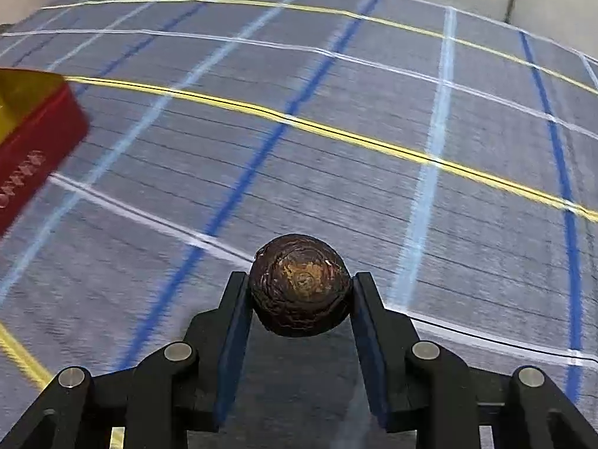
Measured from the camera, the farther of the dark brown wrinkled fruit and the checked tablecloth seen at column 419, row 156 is the checked tablecloth.
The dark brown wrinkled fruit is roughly 32 millimeters across.
